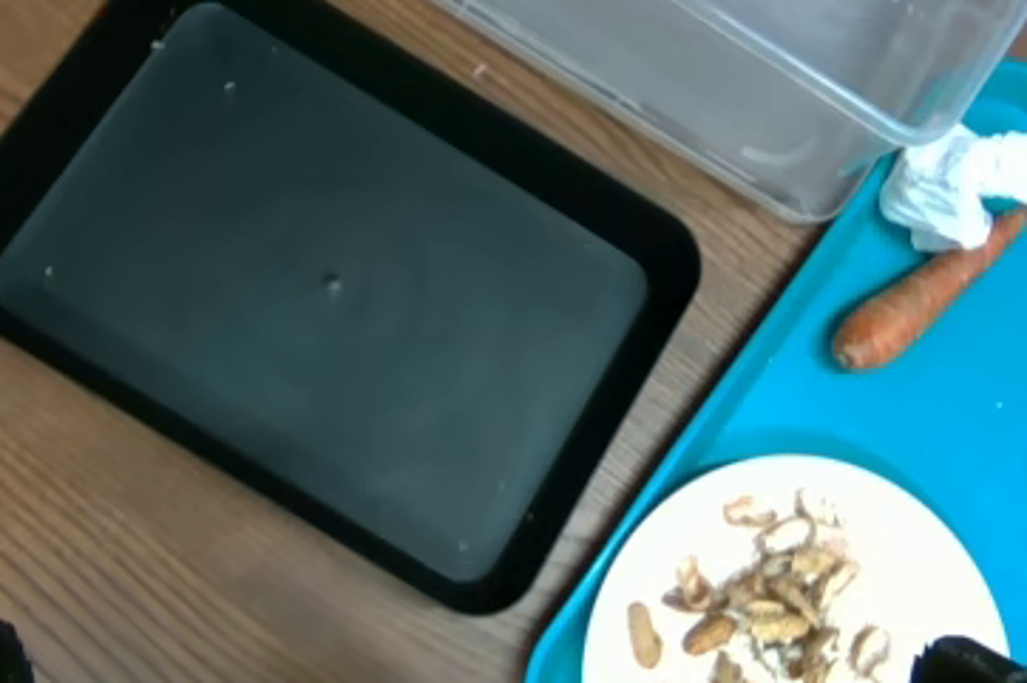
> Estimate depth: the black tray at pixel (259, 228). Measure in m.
0.399
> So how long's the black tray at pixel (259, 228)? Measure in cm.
27.5
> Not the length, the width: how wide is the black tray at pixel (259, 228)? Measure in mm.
191
